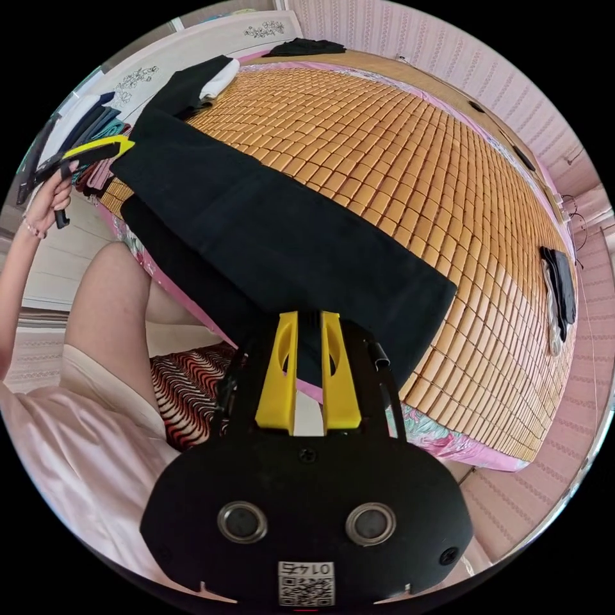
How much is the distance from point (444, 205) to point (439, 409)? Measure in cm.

29.4 cm

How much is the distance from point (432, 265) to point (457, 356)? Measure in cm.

12.4 cm

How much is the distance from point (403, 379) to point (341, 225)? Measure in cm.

17.8 cm

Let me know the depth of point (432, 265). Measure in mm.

194 mm

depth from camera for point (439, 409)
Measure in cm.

18.4 cm

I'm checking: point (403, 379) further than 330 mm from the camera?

no

